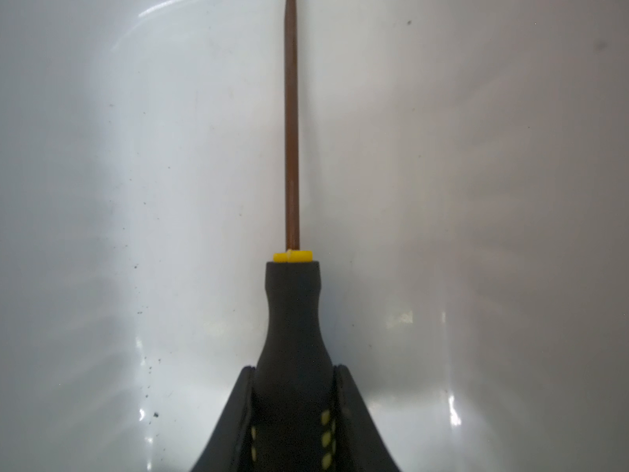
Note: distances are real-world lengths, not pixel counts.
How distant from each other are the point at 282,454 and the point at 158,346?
0.256 feet

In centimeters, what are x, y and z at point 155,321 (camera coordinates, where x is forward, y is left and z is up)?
(11.1, 6.8, -3.4)

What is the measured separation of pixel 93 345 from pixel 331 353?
93 mm

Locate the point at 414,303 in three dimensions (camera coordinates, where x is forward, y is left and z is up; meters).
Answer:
(0.102, -0.037, -0.024)

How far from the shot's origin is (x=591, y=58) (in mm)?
89

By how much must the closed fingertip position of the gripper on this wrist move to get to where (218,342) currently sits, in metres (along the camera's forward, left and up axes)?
(0.016, 0.035, 0.006)

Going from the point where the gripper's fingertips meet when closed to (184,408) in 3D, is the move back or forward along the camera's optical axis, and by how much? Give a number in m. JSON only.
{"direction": "forward", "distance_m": 0.018}

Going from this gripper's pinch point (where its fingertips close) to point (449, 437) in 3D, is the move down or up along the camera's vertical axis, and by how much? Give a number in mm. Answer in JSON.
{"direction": "down", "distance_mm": 24}

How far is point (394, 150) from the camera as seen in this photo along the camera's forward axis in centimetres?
9.9

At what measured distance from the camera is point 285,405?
0.236ft

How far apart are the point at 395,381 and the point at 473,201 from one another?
0.229 feet

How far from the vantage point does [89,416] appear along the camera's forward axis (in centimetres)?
9.7

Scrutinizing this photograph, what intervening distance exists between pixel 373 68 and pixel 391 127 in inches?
0.84

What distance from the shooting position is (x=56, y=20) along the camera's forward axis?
0.289ft

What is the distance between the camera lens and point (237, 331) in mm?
111

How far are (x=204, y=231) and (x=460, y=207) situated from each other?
0.099 metres

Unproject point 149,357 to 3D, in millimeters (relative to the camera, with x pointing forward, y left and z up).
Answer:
(112, 71, -49)

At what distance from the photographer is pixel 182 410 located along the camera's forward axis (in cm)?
11.4

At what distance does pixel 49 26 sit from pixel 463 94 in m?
0.147

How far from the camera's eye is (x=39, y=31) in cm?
8.6

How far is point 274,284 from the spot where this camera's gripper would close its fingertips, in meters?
0.037

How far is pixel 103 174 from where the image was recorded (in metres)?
0.103
